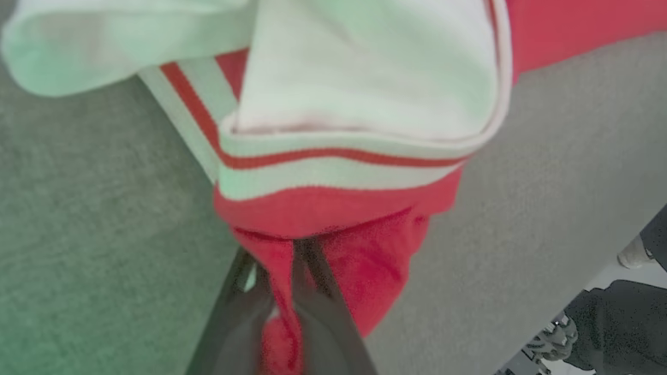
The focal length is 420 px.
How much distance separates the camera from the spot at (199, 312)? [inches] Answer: 4 in
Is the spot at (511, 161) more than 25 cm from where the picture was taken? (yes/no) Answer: no
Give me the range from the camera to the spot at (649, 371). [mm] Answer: 609 mm
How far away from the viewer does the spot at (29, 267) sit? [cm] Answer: 8 cm
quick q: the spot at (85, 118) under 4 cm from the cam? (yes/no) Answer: no
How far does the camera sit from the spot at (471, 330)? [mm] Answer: 178 mm
